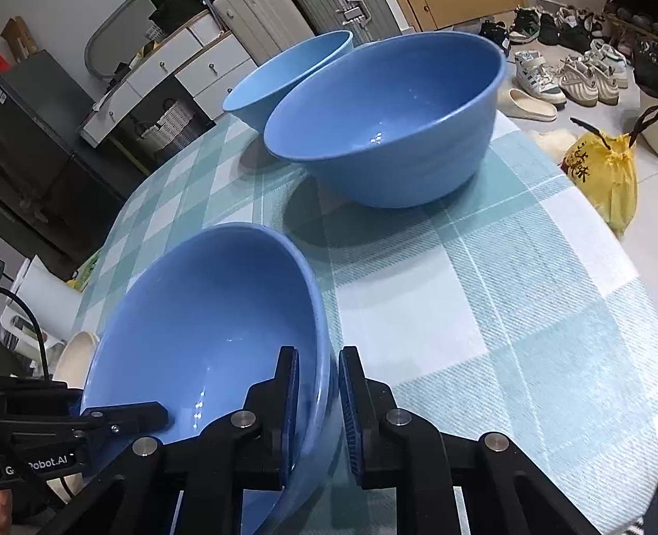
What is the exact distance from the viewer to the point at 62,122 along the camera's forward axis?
1.226 m

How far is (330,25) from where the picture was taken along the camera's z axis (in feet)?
3.659

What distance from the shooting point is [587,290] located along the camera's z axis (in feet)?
0.437

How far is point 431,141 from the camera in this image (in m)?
0.138

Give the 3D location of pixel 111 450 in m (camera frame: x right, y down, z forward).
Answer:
(-0.120, 0.102, 0.127)

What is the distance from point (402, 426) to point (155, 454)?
6.2 cm

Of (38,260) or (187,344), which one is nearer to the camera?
(187,344)

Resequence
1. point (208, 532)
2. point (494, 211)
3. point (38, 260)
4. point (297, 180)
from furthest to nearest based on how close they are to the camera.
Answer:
point (38, 260), point (297, 180), point (494, 211), point (208, 532)

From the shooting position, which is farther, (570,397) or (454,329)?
(454,329)

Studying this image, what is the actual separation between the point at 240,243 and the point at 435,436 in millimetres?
131

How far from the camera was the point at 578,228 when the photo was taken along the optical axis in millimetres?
153

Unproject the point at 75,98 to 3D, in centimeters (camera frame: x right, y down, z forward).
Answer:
(-156.3, -108.8, 133.6)

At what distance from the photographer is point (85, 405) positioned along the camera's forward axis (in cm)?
13.9

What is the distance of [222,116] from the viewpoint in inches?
55.65

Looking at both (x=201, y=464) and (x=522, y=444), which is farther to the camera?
(x=522, y=444)

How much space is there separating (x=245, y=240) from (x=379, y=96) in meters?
0.184

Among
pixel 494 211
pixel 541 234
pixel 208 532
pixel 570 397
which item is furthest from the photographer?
pixel 494 211

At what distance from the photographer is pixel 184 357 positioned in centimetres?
19.0

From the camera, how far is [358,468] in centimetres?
6.8

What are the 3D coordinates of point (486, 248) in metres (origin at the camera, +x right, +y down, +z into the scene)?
(0.096, -0.012, 0.179)

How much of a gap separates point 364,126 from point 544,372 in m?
0.231

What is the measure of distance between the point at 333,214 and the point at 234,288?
0.370ft

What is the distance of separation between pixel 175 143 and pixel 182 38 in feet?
1.879
